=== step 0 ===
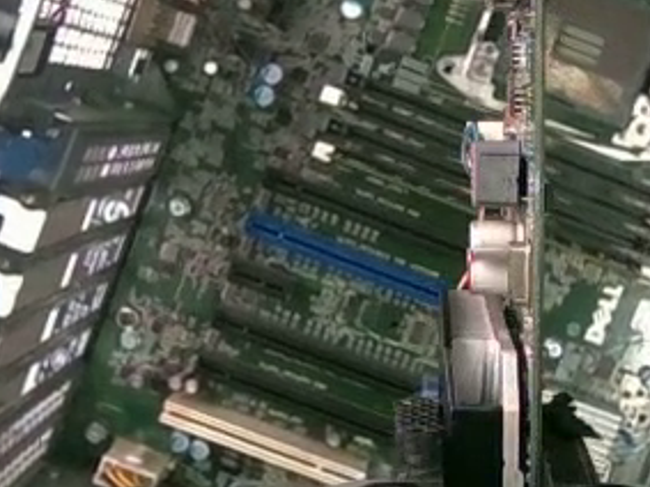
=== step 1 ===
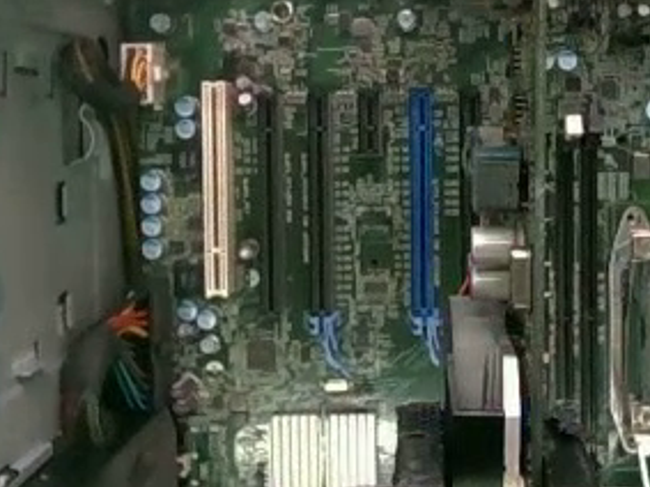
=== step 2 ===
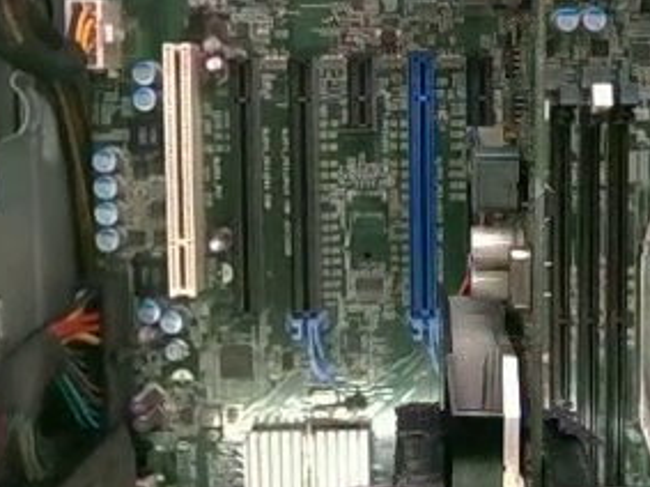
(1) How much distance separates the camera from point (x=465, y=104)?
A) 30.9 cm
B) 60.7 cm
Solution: A
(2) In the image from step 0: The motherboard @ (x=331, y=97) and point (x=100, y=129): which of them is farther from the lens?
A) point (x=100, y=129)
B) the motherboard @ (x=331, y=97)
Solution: B
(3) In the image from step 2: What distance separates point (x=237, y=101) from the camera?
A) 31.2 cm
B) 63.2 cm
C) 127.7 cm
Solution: A
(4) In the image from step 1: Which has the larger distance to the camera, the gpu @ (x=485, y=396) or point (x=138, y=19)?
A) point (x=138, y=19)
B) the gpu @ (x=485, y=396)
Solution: A
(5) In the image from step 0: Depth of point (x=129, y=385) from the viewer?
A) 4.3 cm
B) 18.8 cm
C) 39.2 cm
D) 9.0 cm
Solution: C
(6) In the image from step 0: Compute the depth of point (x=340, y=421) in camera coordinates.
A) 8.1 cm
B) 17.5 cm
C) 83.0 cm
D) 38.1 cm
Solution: D
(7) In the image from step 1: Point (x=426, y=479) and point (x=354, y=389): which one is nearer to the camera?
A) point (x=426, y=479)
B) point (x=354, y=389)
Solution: A
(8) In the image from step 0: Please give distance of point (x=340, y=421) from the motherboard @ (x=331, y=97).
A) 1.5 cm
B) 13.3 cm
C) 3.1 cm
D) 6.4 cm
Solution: B
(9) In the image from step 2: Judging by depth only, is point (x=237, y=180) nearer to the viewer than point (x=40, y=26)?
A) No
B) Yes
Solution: A
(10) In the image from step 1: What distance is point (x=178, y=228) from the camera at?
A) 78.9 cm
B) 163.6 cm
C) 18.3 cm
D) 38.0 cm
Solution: D
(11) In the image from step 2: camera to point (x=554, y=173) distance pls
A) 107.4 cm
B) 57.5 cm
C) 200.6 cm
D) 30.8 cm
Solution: D
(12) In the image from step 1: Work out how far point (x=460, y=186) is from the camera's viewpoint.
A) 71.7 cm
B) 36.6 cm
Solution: B
